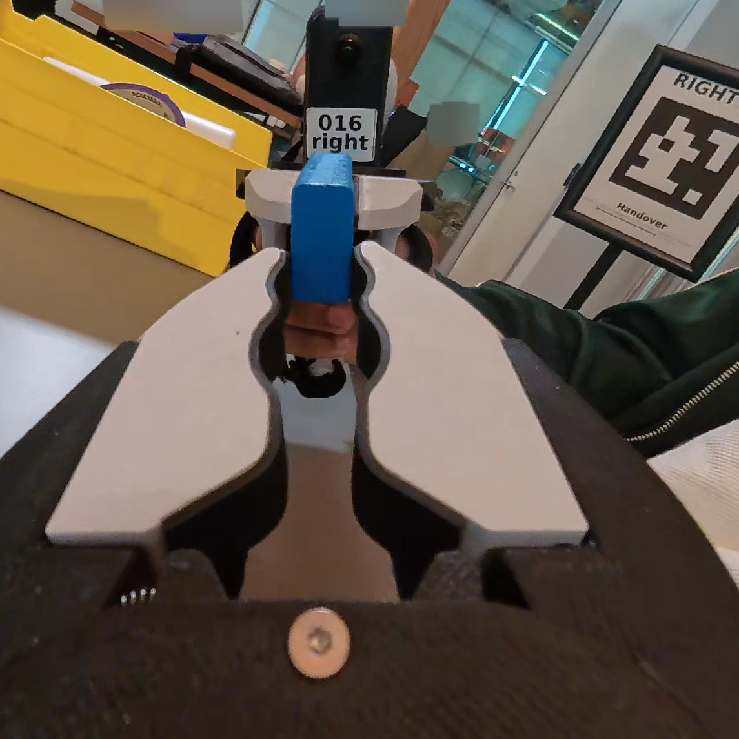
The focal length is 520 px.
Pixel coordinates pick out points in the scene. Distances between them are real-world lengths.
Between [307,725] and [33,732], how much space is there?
2.3 centimetres

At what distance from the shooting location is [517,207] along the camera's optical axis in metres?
3.751

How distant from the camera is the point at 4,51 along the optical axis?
0.281 m

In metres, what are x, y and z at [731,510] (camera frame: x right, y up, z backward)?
(0.180, -0.065, -0.294)

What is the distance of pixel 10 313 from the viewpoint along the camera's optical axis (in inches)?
9.96

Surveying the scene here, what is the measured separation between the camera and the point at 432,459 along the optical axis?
3.00 inches

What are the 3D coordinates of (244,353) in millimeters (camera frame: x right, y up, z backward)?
(-22, 4, -90)

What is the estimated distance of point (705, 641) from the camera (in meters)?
0.062

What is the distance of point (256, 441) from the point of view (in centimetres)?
7.7

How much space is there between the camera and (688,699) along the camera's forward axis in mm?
58

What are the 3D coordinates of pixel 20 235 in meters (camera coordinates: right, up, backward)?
(-0.229, 0.090, -0.312)

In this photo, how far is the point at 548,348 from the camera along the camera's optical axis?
0.404m

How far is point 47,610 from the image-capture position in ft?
0.191
